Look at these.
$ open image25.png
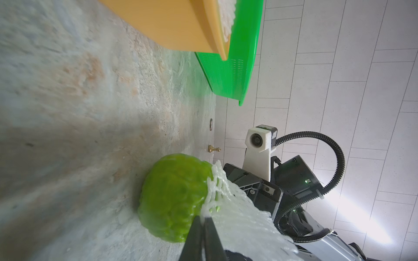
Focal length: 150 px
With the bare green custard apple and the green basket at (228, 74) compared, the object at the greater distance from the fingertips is the green basket.
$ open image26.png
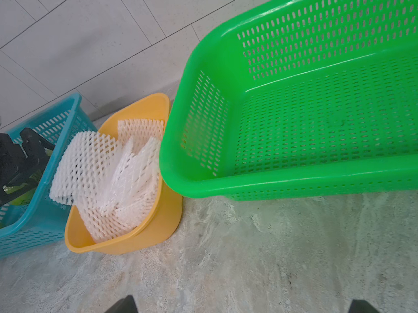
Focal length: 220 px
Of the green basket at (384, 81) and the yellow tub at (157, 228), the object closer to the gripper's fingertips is the yellow tub.
